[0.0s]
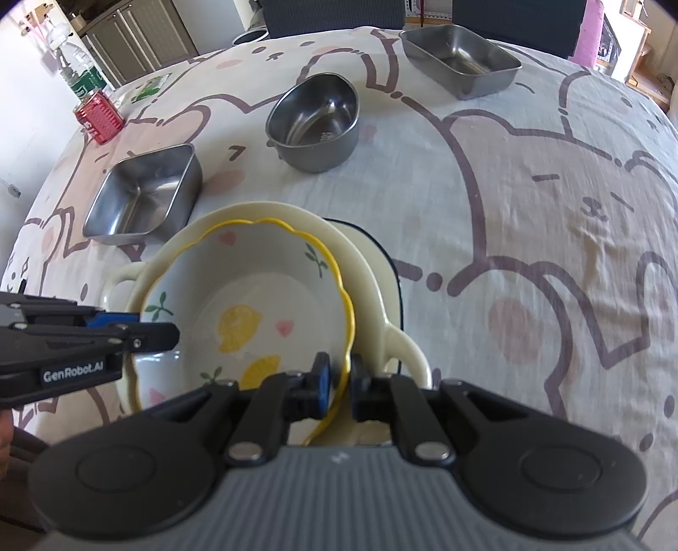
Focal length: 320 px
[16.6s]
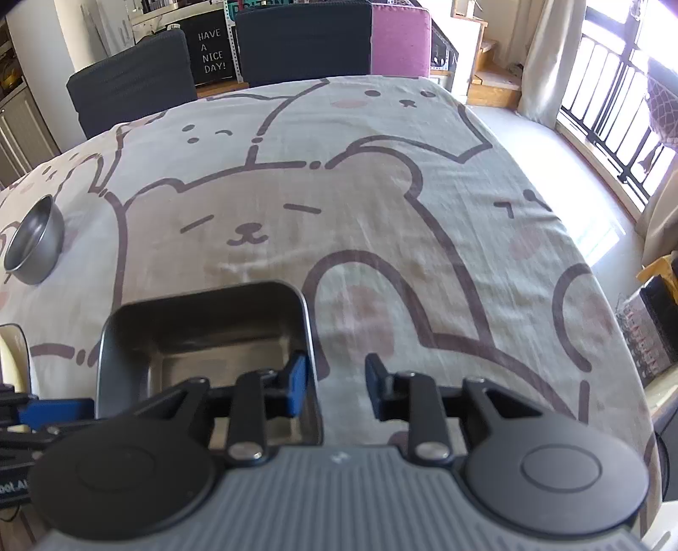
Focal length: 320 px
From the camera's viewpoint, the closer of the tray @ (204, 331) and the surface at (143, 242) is the tray @ (204, 331).
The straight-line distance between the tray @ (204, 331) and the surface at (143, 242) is 14.7 cm.
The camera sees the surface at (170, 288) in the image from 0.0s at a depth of 17.5 cm.
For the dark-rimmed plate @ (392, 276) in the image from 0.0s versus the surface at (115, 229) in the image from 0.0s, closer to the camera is the dark-rimmed plate @ (392, 276) in the image from 0.0s.
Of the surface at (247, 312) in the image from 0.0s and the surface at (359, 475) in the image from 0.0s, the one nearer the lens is the surface at (359, 475) in the image from 0.0s.
